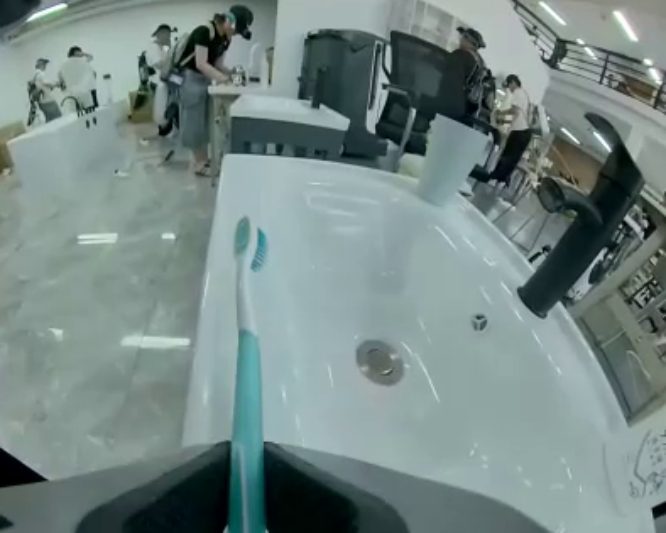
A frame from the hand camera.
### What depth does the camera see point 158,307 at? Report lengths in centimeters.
about 94 centimeters

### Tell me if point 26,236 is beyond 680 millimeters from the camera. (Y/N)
Y

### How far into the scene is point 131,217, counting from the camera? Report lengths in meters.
about 1.38 meters

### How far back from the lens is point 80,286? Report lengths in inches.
about 34 inches

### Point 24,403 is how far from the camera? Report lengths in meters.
about 0.39 meters

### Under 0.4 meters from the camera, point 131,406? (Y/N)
N

